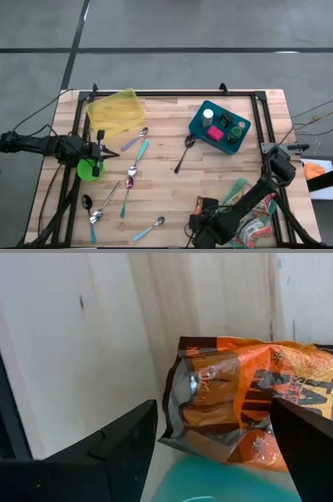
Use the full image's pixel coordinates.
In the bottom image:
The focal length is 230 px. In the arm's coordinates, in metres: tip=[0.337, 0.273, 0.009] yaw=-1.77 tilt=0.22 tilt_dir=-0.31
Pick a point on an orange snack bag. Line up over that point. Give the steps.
Orange snack bag: pixel (268, 398)
Where the gripper would land: (219, 411)
Gap right in the image ~ 0.024 m
Gap up in the image ~ 0.006 m
Image right, in the arm's axes = (cos(yaw), sin(yaw)) = (cos(-1.77), sin(-1.77)) = (-0.198, -0.980)
Image up, in the arm's axes = (-sin(yaw), cos(yaw)) = (0.980, -0.198)
Move = gap right * image right + gap up * image up = 0.024 * (-0.198, -0.980) + 0.006 * (0.980, -0.198) = (0.001, -0.025) m
Target = tip + move = (0.337, 0.273) + (0.001, -0.025) = (0.338, 0.248) m
Length of the move = sqrt(0.001**2 + (-0.025)**2) = 0.025 m
Lined up before moving (within 0.02 m)? 0.025 >= 0.02, so no
